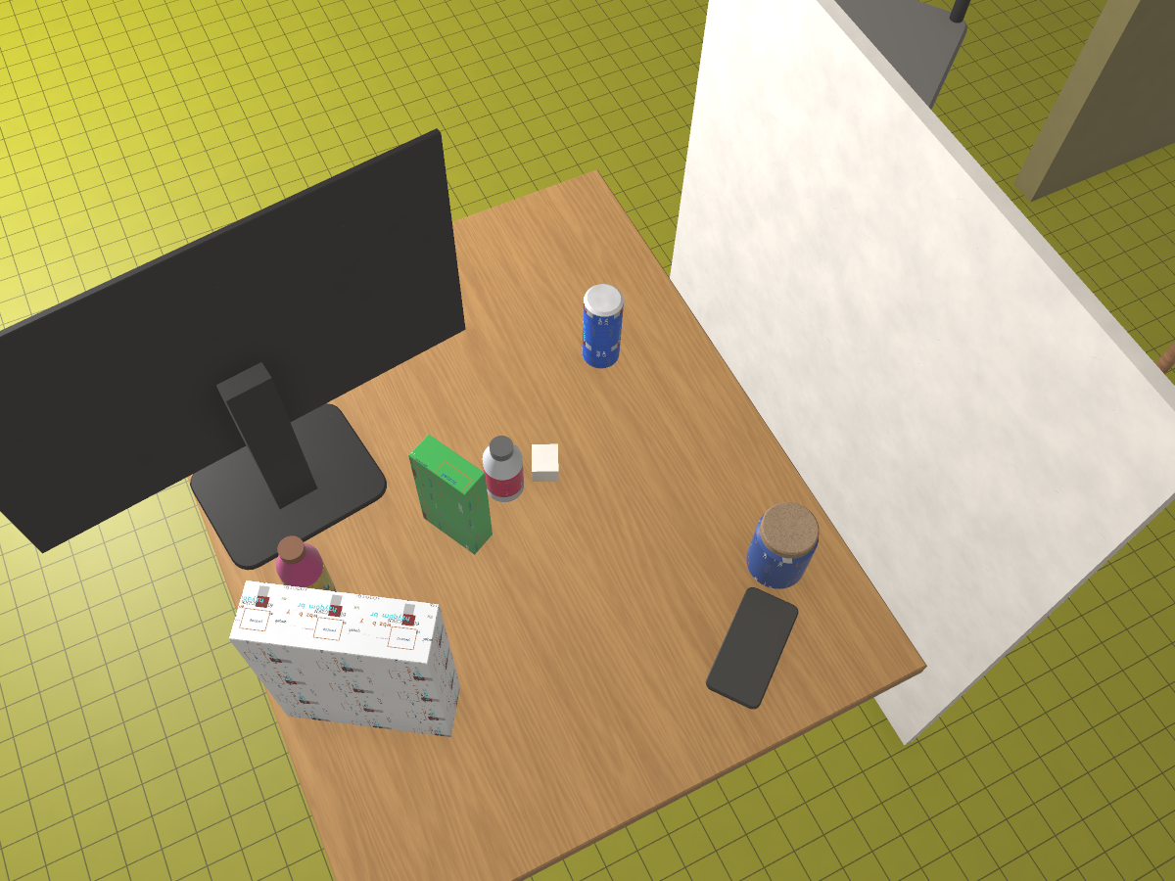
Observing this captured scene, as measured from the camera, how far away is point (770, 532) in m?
1.34

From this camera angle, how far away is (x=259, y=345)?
122.2 centimetres

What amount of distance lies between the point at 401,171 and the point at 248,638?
19.41 inches

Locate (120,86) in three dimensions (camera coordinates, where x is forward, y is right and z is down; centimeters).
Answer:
(274.4, -114.5, -86.9)

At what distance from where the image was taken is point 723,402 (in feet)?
5.12

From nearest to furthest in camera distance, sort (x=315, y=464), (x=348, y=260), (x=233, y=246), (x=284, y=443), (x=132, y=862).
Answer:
(x=233, y=246), (x=348, y=260), (x=284, y=443), (x=315, y=464), (x=132, y=862)

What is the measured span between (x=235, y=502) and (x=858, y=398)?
0.89m

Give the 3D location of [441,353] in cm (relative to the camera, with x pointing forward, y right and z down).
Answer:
(158.9, -20.8, -12.3)

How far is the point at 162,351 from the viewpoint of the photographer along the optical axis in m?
1.14

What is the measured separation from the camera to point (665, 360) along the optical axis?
1592 mm

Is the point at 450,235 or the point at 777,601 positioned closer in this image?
the point at 450,235

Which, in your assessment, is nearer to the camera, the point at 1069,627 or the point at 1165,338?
the point at 1069,627

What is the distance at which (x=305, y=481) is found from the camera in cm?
143.6

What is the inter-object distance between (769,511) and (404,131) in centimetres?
170.5

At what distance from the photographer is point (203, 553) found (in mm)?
2144

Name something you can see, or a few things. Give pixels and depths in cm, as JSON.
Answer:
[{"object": "bottle", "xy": [503, 469], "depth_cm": 140.6}, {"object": "can", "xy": [602, 325], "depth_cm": 148.6}]

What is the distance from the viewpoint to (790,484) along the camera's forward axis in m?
1.50

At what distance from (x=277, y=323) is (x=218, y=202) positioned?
59.56 inches
